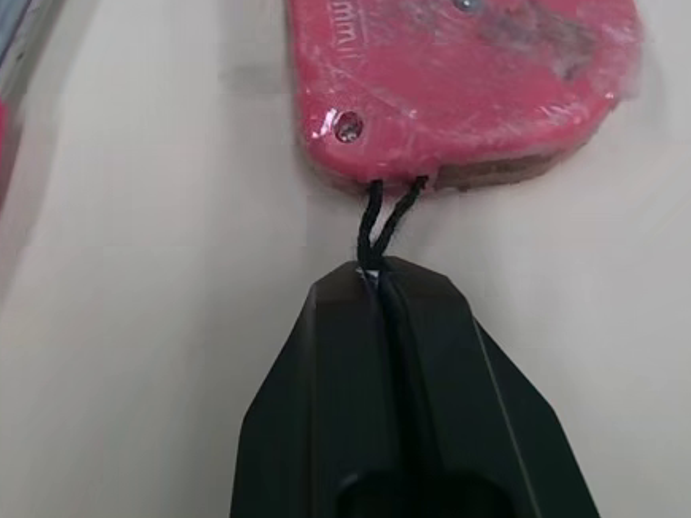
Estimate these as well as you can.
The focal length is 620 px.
1. How far into the scene is the spot at column 305, row 118, counting from the camera? Round it. Spell it out.
ten centimetres
2. More than 20 centimetres between the camera and the spot at column 324, row 224? Answer yes or no.
no
3. Looking at this photo, what's the depth of the spot at column 165, row 452? Round it. Spell it out.
ten centimetres
4. how far away is the spot at column 455, row 34 from the camera in this shot
Round it. Spell it out.
eleven centimetres
5. whats closer to the camera the spot at column 264, row 437 or the spot at column 224, row 172
the spot at column 264, row 437
6. Please compute the straight-line distance between the spot at column 165, row 452 and the spot at column 289, row 18. Round it. Spell it out.
eight centimetres
7. Distance of the spot at column 289, row 18 from the lens? Round it. Spell it out.
eleven centimetres
